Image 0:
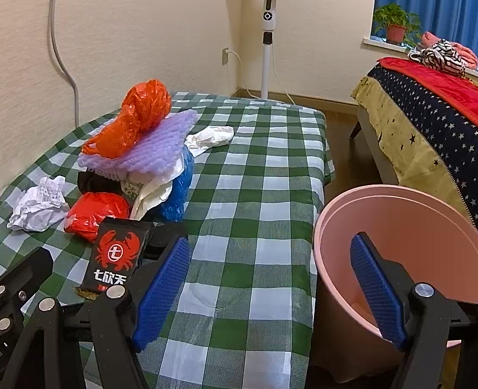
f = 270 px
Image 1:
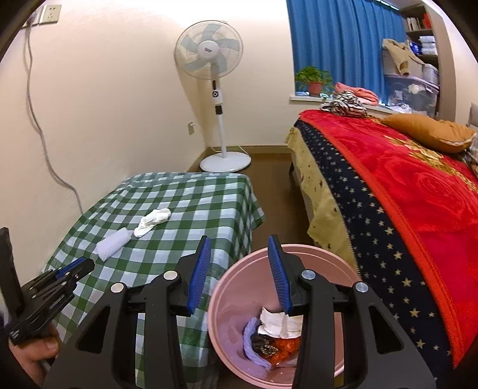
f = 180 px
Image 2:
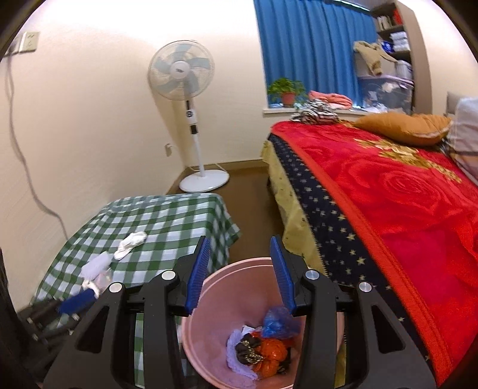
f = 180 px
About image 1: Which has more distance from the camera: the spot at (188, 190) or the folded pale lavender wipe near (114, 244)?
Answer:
The spot at (188, 190), it's more distant.
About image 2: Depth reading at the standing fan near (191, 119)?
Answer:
120.0 cm or so.
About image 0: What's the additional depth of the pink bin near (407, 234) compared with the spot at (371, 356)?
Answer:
About 13.7 cm further away.
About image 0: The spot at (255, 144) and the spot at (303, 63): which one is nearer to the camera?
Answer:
That would be the spot at (255, 144).
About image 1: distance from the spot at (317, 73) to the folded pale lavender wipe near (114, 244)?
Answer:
I get 183.9 cm.
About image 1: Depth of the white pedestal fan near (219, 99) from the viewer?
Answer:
About 115.4 cm from the camera.
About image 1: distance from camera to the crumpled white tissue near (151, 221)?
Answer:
Maybe 37.4 cm.
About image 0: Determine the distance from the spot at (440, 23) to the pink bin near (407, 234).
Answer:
Looks like 221.1 cm.
